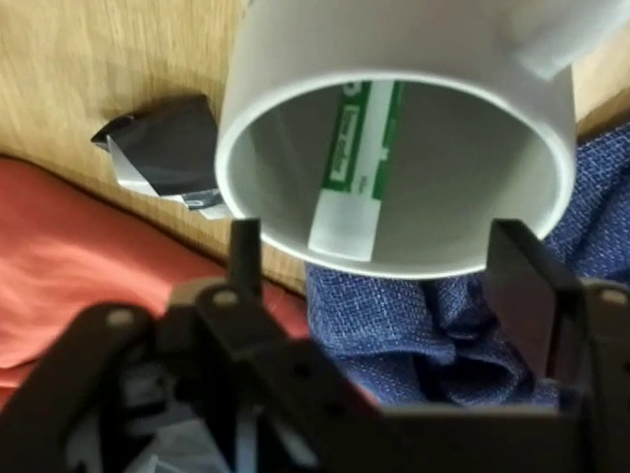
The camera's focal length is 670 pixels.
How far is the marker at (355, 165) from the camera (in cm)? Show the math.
Physical span: about 1.7 cm
Edges: (328, 160), (387, 173)
Span in pixels = sqrt((387 - 328)^2 + (173 - 160)^2) = 60 px
Distance from the camera = focal length * physical span / span in pixels = 670 * 1.7 / 60 = 19.0 cm
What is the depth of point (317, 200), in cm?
19.7
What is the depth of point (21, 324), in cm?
42.6
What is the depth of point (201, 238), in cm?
41.4
